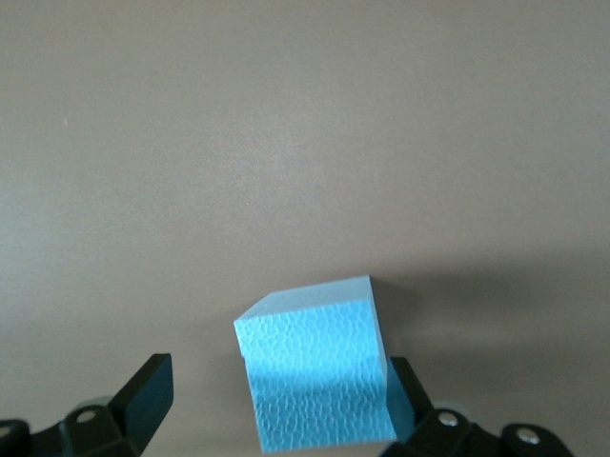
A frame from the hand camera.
Along the gripper's own axes, the sky-blue block is offset from the fingertips by 12 millimetres to the right, 14 millimetres up and 8 millimetres back.
